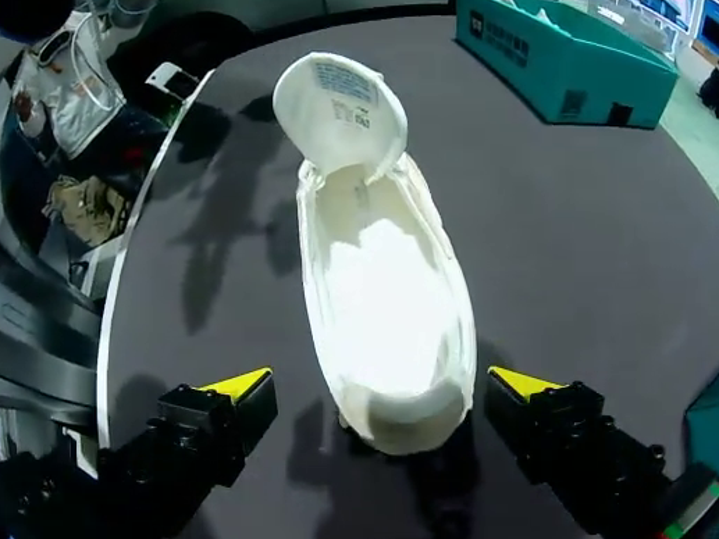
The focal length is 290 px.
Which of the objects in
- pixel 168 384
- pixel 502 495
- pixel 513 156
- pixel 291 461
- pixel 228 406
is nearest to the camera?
pixel 228 406

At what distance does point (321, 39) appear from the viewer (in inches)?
22.93

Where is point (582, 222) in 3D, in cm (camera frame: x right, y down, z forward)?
(22.2, -4.7, 23.3)

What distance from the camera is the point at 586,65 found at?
0.712 feet

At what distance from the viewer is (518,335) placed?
200mm

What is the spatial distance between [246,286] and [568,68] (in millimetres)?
445

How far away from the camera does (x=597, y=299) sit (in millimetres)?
196

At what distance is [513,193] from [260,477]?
13.63 inches

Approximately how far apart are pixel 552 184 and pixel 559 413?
285 millimetres

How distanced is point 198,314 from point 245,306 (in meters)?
0.057

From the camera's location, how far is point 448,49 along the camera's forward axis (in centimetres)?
45.5

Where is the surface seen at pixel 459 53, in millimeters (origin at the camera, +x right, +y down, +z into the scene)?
(188, -427, 441)

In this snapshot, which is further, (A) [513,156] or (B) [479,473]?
(A) [513,156]

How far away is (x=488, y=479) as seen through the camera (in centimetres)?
15.5

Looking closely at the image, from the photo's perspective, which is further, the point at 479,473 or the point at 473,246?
the point at 473,246

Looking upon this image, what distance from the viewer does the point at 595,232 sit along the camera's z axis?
0.737 ft

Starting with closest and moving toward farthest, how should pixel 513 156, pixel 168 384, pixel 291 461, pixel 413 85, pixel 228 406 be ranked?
1. pixel 228 406
2. pixel 291 461
3. pixel 168 384
4. pixel 513 156
5. pixel 413 85

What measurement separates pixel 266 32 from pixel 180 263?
2.385m

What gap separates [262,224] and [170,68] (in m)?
1.905

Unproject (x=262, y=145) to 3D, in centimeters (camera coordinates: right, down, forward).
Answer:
(-13.6, -17.0, 36.7)

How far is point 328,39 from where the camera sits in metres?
0.574

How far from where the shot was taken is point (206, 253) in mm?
292

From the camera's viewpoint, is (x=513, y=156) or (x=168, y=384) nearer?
(x=168, y=384)
